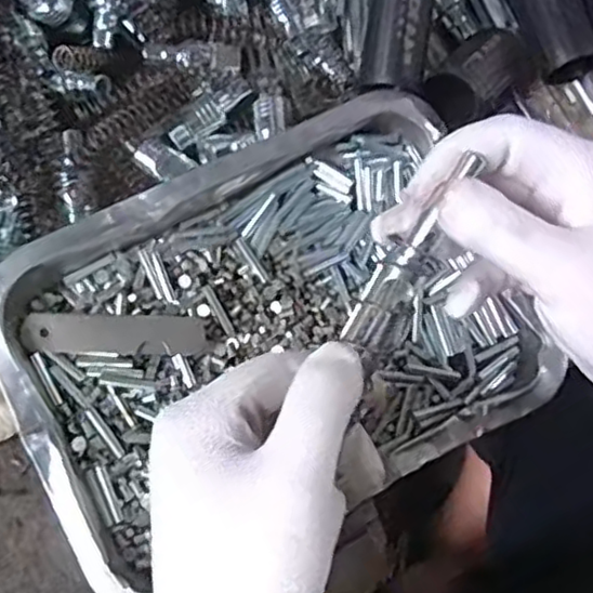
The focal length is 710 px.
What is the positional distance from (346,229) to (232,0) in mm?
140

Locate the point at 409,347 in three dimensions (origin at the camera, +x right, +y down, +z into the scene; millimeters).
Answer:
(58, 26, 365)

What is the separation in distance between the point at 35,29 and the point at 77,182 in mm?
82

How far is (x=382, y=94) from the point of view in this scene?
1.196 feet

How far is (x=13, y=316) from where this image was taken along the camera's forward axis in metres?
0.35

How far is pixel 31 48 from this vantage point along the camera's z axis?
0.35 m

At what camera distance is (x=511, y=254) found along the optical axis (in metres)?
0.25

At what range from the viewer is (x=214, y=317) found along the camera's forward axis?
0.37 metres

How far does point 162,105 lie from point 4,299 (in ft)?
0.43

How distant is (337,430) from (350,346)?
0.03 m

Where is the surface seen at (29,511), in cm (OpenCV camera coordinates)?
(-13.1, 10.5, 35.3)

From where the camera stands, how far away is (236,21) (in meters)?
0.38

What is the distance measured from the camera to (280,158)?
0.36m

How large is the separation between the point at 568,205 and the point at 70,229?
22.8 cm

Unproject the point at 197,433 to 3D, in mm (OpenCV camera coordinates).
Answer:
(-35, 48, 251)

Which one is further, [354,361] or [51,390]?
[51,390]

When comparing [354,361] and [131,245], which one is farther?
[131,245]

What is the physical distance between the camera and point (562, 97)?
16.36 inches

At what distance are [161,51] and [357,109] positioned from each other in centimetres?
11.0

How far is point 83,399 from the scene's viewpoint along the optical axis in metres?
0.35

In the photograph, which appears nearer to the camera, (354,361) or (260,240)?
(354,361)
